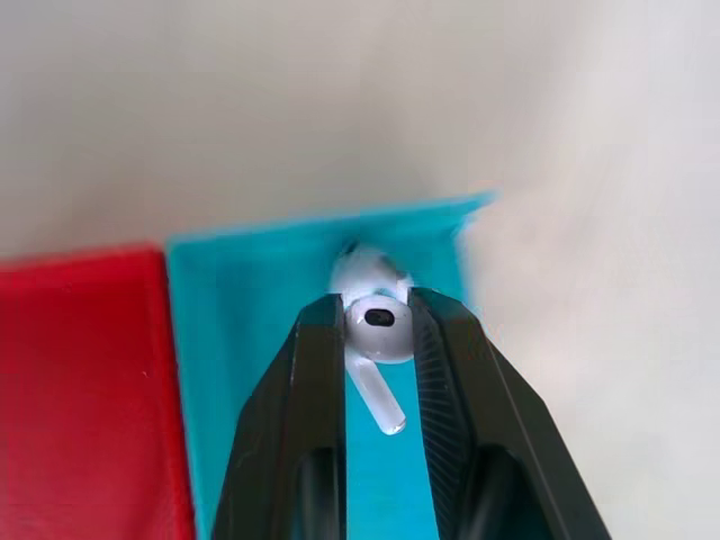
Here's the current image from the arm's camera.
Going straight from pixel x=388, y=410 to the earbud at x=377, y=324 covers 0.025 m.
distance from pixel x=486, y=366 to pixel x=334, y=350 is roughly 0.023 m
Of the two, pixel x=334, y=350 and the earbud at x=377, y=324, the farther is the earbud at x=377, y=324.
Pixel x=360, y=385 lies at roughly 0.104 m from the camera.
Pixel x=444, y=493 and pixel x=360, y=385 are 0.037 m apart.
Along the camera's viewing axis, pixel x=486, y=366 is 0.067 m out.
Between pixel x=438, y=465 and pixel x=363, y=345, the distance is 0.031 m.
The distance between the lens and pixel x=363, y=345 is 0.096 m.
